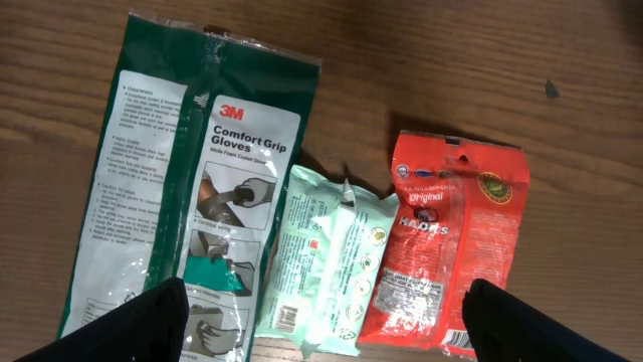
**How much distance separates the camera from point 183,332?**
9.4 centimetres

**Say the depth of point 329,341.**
23.6 centimetres

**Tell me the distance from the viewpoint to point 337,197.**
22.9 centimetres

